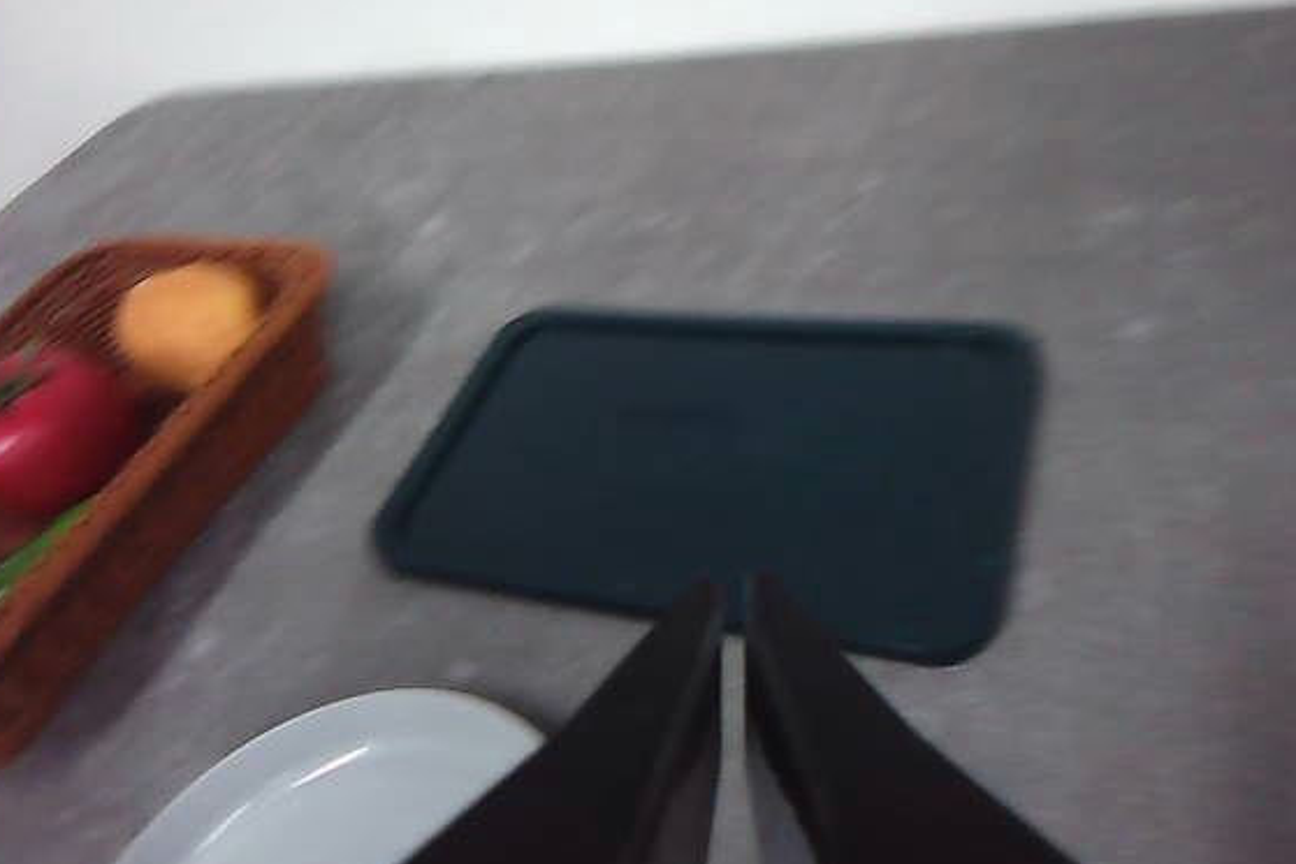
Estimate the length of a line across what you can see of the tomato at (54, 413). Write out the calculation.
Real span ≈ 7.7 cm
Endpoints: (54, 348), (54, 513)
Apparent span = 513 - 348 = 165 px
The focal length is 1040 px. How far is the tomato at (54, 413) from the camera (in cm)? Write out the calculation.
Distance = focal length × real span / apparent span = 1040 × 7.7 / 165 = 48.5 cm
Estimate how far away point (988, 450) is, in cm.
40.8
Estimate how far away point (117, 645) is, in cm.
45.4
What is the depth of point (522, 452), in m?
0.473
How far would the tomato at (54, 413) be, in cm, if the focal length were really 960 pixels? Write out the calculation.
Distance = focal length × real span / apparent span = 960 × 7.7 / 165 = 44.8 cm
